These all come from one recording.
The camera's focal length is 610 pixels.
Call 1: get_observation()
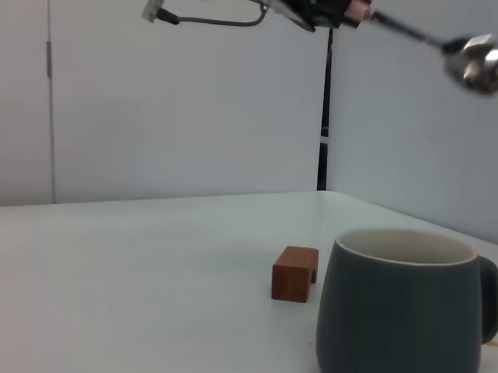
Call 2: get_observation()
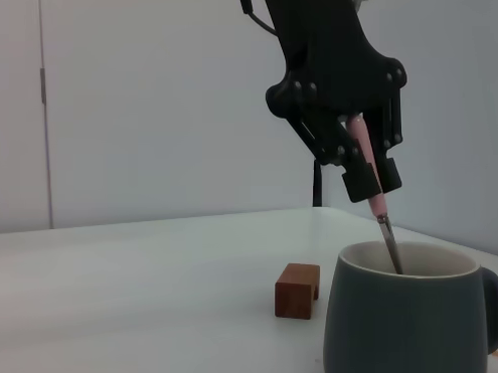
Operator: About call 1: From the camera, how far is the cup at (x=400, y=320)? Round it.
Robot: From where the picture was taken, the cup at (x=400, y=320) is about 0.31 m away.
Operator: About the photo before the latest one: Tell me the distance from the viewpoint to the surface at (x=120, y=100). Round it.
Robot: The z-distance from the camera to the surface at (x=120, y=100) is 0.85 m.
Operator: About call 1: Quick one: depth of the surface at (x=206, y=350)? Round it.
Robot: From where the picture was taken, the surface at (x=206, y=350) is about 0.40 m away.
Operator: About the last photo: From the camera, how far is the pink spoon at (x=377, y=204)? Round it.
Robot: From the lens, the pink spoon at (x=377, y=204) is about 0.38 m away.
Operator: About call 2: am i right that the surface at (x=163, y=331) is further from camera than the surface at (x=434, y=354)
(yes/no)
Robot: Yes
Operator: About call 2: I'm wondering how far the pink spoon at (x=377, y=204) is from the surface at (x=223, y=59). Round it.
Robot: The 3D distance between the surface at (x=223, y=59) and the pink spoon at (x=377, y=204) comes to 0.57 m.
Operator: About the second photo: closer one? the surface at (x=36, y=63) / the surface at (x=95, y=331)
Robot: The nearer to the camera, of the surface at (x=36, y=63) and the surface at (x=95, y=331), is the surface at (x=95, y=331).
